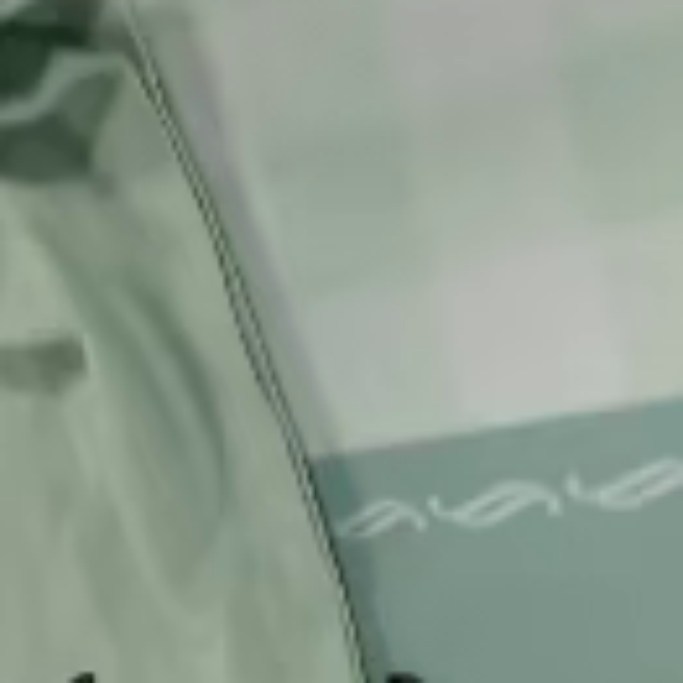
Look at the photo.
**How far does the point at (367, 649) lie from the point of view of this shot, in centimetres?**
32.3 cm.

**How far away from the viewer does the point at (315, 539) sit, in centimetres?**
32.8 cm.

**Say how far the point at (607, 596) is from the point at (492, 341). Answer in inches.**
2.7 in.

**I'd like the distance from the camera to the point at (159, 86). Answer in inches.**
13.2 in.

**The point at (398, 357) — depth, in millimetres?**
311 mm.

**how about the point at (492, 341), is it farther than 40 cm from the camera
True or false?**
False.

